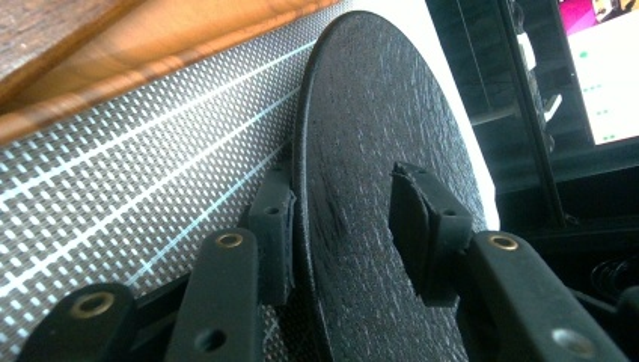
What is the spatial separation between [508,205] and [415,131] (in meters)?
1.521

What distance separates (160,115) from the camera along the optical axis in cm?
8.0

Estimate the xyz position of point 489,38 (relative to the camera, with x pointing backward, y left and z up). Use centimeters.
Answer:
(-146.9, -77.0, 64.3)

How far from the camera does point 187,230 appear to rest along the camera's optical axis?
0.262ft

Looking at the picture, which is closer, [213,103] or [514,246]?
[514,246]

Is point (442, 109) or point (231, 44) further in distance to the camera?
point (442, 109)

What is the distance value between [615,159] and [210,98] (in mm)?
1646

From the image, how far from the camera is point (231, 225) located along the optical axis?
90 mm

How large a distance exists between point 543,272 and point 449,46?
1.695 metres

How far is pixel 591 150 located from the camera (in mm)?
1330

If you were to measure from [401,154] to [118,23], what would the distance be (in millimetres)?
135

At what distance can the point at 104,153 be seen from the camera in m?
0.068

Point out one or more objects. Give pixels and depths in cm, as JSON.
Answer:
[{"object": "striped placemat", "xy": [113, 187], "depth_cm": 6.8}]

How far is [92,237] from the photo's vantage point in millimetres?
64

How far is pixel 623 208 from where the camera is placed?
3.978ft

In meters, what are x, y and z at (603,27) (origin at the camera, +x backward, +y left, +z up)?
(-1.211, -1.059, 0.568)

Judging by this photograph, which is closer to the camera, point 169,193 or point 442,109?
point 169,193

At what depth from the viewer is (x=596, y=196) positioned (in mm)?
1246
